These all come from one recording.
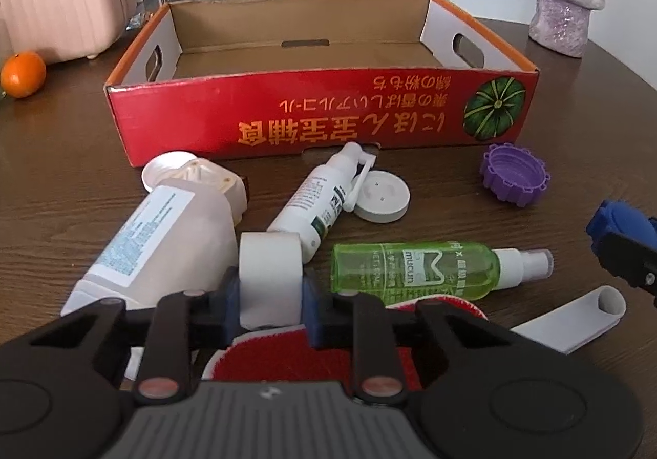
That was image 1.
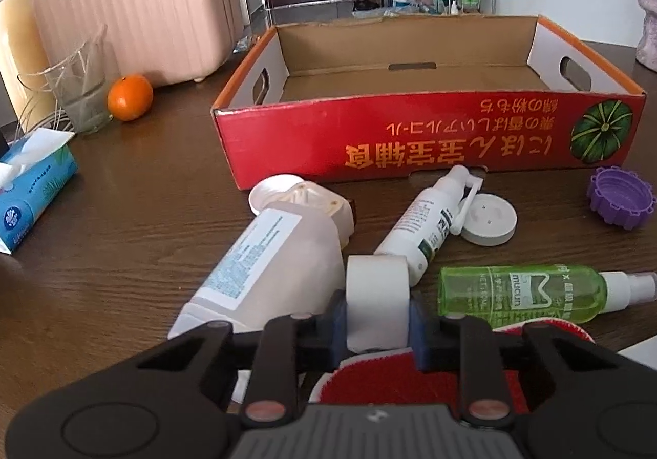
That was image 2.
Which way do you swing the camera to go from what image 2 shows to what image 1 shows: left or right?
right
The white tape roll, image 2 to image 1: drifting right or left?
left
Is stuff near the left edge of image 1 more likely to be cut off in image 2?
no
